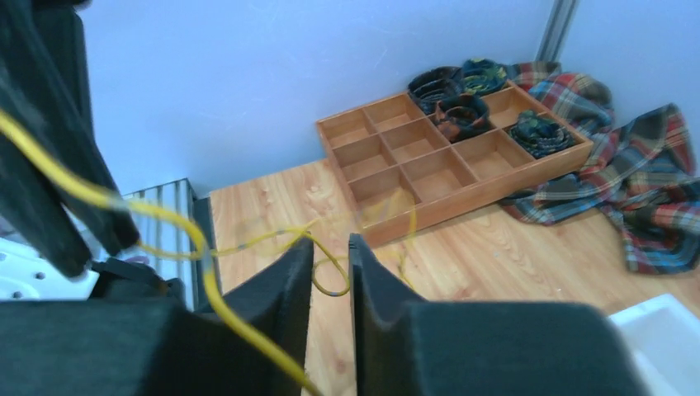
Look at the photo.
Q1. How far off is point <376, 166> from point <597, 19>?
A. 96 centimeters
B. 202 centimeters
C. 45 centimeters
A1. C.

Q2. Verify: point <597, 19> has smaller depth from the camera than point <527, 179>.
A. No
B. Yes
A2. A.

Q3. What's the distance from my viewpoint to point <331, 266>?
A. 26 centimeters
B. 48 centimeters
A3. B.

